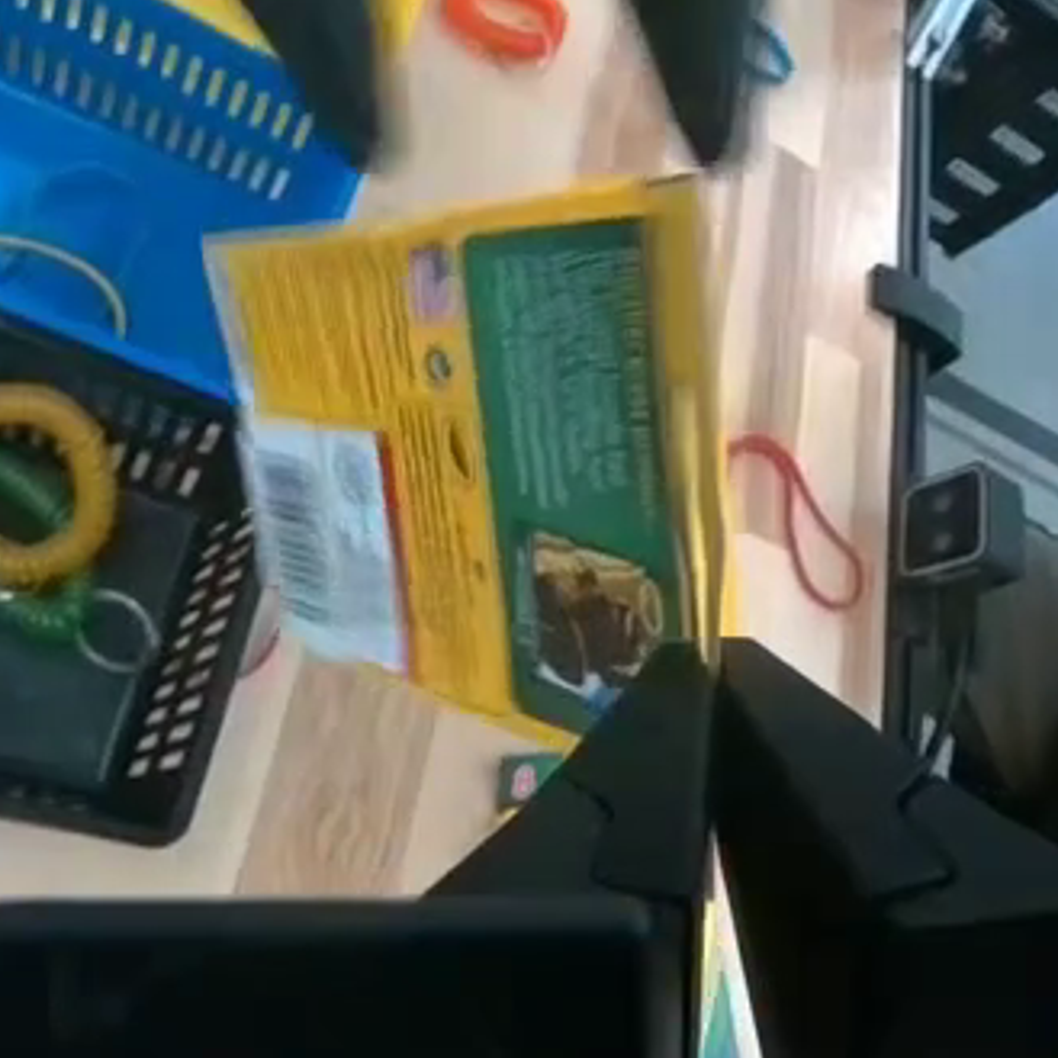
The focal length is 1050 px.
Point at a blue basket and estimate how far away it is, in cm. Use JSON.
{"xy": [94, 130], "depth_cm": 33.4}
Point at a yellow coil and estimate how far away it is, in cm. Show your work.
Location: (11, 403)
Edge pixels: (8, 384), (8, 586)
Size in the image = 586 - 384 = 202 px
Physical size ≈ 5.2 cm
Depth = focal length * physical size / size in the image = 1050 * 5.2 / 202 = 27.0 cm
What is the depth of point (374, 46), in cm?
13.4
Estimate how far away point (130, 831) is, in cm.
22.9
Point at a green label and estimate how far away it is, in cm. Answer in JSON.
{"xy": [554, 281], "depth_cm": 11.4}
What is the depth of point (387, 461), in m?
0.146
